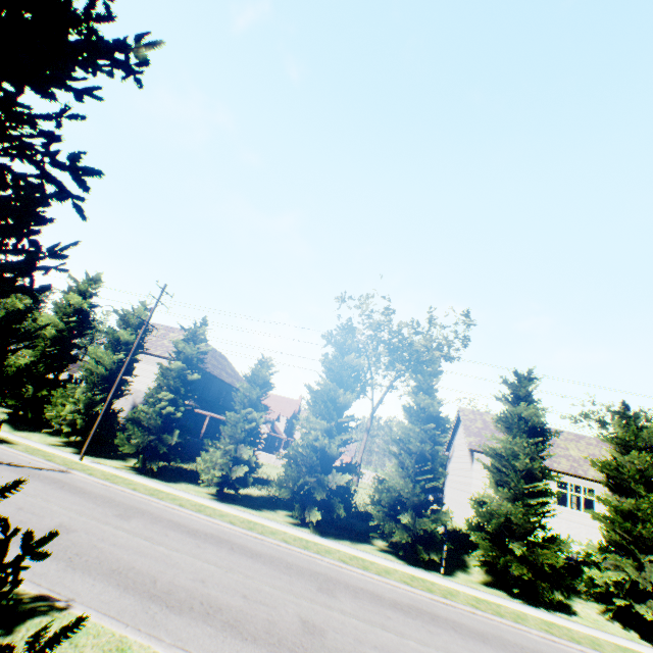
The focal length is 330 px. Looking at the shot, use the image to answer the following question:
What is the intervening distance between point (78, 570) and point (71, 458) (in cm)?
1402

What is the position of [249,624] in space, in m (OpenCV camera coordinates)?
(-1.83, 7.07, 7.74)

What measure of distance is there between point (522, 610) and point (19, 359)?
33.8 metres

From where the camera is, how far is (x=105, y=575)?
8117 millimetres

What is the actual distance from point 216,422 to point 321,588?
94.5 ft

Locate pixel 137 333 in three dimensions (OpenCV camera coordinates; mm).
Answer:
(-14057, 493, 24250)

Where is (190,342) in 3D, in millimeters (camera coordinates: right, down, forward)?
(-9439, 1096, 22625)

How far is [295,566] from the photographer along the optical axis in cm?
1216

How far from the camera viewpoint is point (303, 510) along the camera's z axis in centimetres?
1803

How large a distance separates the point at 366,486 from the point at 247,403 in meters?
27.5

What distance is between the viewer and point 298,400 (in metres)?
70.9

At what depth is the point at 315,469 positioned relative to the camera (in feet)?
62.8

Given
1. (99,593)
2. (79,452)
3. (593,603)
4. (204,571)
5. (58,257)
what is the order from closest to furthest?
(58,257) → (99,593) → (204,571) → (593,603) → (79,452)

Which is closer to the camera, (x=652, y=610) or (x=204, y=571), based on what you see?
(x=204, y=571)

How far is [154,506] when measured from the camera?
14.7 metres

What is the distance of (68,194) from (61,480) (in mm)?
17210

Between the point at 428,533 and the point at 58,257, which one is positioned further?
the point at 428,533

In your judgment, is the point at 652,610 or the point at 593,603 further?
the point at 593,603

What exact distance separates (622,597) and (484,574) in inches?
234

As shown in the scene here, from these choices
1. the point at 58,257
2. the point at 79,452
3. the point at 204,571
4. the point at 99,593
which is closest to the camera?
the point at 58,257

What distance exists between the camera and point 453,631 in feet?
34.2

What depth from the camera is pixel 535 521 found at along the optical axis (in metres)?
16.4

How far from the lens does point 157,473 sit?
21.4 meters
